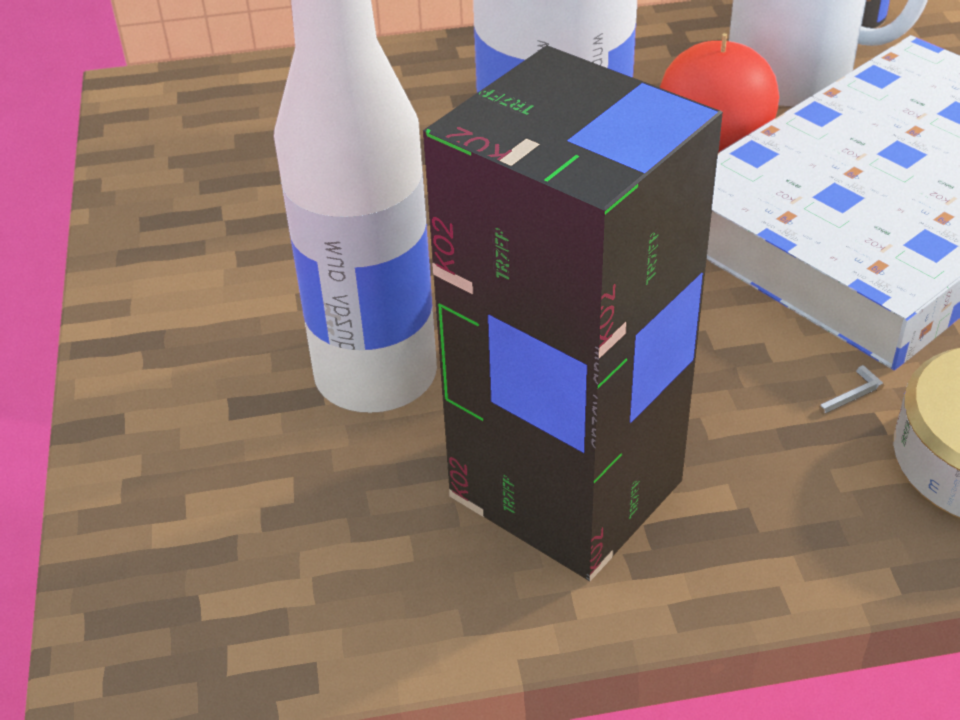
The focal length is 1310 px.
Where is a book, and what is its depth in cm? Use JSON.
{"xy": [854, 204], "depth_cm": 66.9}
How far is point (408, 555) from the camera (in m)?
0.56
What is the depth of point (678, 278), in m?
0.48
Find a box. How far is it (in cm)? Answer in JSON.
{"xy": [569, 297], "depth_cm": 44.7}
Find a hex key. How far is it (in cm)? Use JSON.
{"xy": [854, 393], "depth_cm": 61.1}
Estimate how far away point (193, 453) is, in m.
0.60
